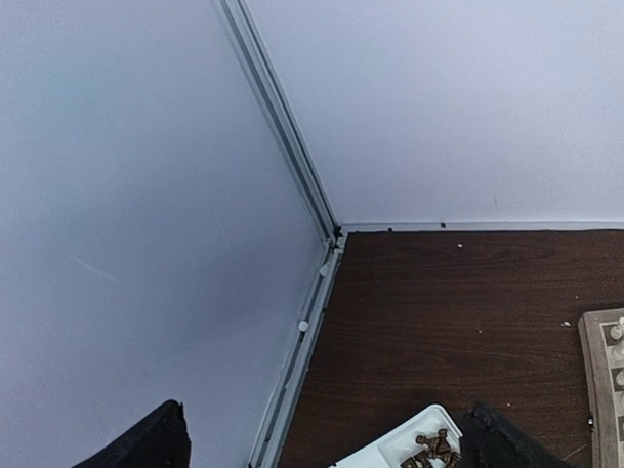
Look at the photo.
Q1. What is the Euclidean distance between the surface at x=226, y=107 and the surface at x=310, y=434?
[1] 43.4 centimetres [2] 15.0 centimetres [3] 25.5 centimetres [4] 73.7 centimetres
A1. 1

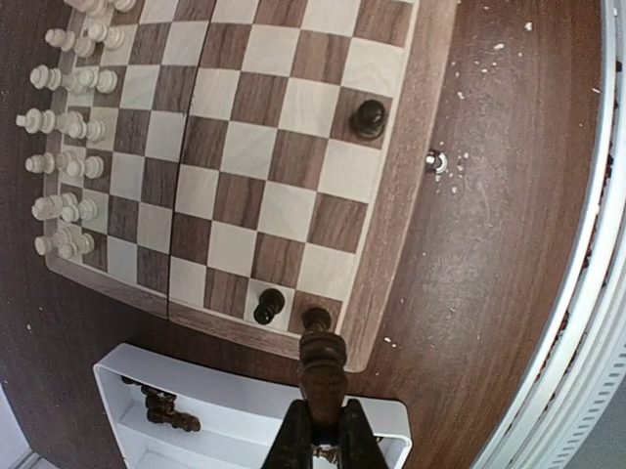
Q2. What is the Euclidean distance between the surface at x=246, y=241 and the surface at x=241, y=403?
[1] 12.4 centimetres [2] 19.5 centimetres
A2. 1

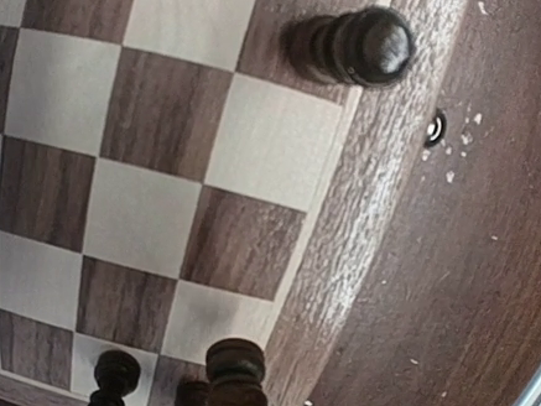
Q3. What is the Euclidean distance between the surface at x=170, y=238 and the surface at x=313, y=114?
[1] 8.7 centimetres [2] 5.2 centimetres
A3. 2

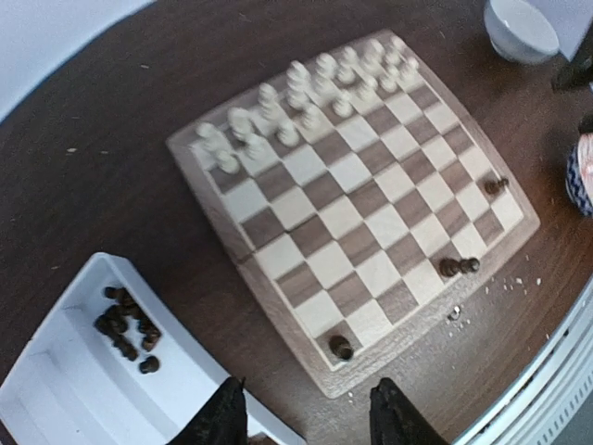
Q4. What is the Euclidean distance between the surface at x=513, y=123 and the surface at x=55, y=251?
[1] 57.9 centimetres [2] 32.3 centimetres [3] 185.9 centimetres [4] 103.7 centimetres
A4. 1

